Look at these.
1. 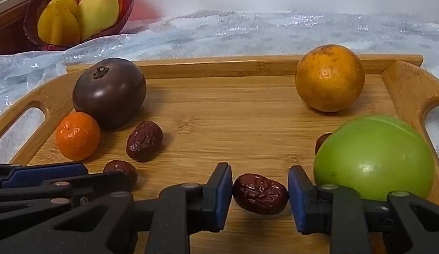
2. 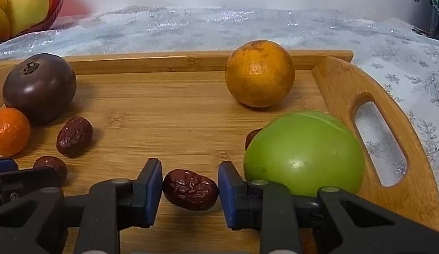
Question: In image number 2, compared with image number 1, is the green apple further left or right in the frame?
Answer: Left

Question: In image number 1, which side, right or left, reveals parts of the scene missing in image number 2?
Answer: Left

